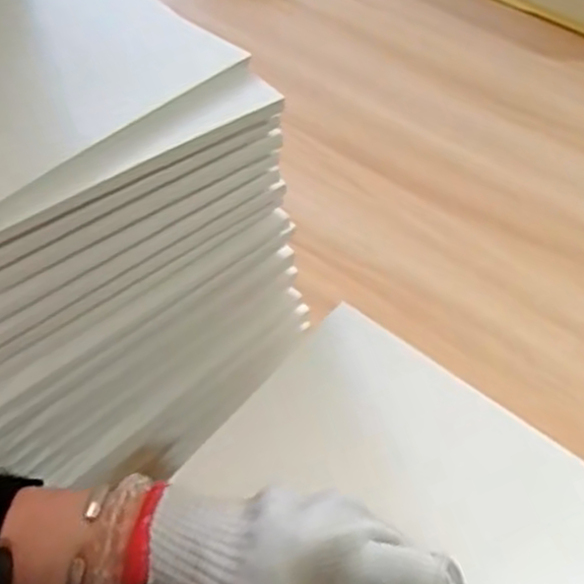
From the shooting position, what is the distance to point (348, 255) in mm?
770

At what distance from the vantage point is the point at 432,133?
2.966 ft

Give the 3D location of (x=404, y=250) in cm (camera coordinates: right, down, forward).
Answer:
(11.5, -4.5, 79.2)

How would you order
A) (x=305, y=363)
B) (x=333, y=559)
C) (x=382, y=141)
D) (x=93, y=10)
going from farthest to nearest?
1. (x=382, y=141)
2. (x=93, y=10)
3. (x=305, y=363)
4. (x=333, y=559)

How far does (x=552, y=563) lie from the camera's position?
40.6cm

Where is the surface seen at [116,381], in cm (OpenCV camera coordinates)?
(-11.2, 5.5, 50.5)

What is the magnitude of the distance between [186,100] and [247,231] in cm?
10.6

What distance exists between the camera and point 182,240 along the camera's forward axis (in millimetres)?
469

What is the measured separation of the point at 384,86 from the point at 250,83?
537 millimetres

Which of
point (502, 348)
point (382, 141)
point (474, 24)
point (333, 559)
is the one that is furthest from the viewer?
point (474, 24)

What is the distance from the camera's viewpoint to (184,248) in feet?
1.56

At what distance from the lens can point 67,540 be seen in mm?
349

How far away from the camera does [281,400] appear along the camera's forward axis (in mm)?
456

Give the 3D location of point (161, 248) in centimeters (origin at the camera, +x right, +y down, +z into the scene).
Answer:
(-7.8, -2.8, 46.2)

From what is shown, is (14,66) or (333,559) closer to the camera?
(333,559)

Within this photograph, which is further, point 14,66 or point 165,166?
point 14,66

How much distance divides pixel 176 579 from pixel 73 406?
0.18 meters

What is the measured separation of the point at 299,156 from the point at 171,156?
0.44 metres

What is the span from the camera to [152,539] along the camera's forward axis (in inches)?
13.51

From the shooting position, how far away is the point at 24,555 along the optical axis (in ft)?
1.14

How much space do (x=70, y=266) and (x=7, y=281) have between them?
0.04 metres

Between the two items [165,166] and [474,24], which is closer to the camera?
[165,166]

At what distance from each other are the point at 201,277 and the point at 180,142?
0.363ft
